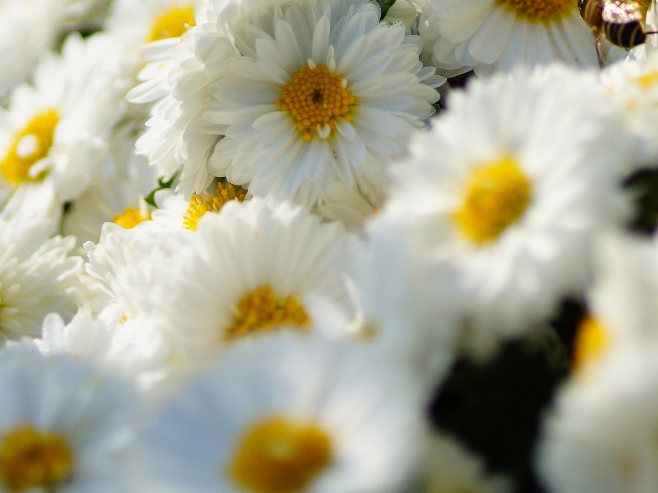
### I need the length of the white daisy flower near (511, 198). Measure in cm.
4.0cm

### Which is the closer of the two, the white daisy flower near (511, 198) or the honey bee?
the white daisy flower

